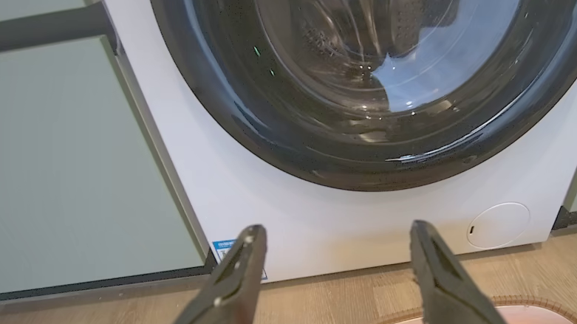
Depth reading at pixel 39,144?
1) 158 mm
2) 284 mm
3) 508 mm
4) 910 mm
3
Tell me the depth offset from pixel 450,60 to pixel 214,221.
1) 78 mm
2) 138 mm
2
Between pixel 4,131 and pixel 185,294, what's closest to the camera?
1) pixel 185,294
2) pixel 4,131
2
